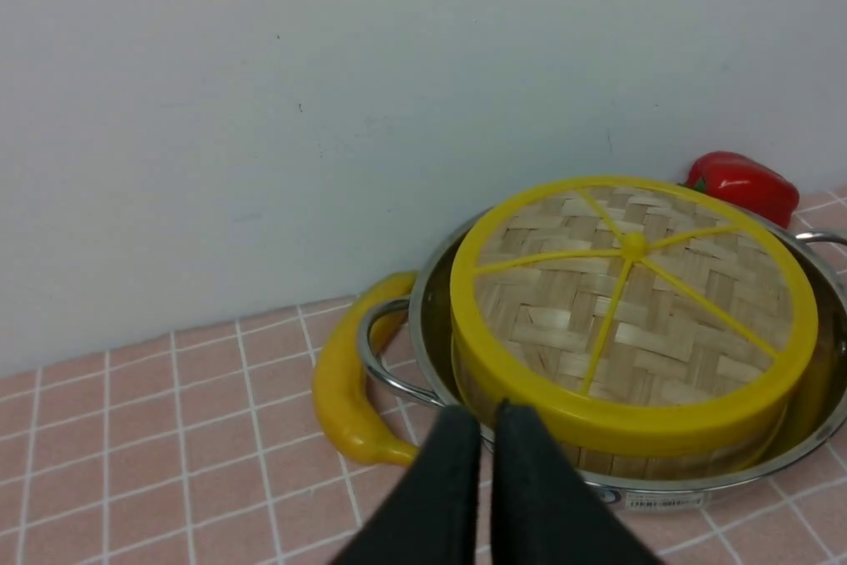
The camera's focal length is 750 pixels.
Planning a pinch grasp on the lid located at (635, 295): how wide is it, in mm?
roughly 210 mm
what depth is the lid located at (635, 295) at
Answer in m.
roughly 0.418 m
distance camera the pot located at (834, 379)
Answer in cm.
roughly 43.2 cm
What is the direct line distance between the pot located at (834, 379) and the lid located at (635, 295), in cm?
roughly 12.7 cm
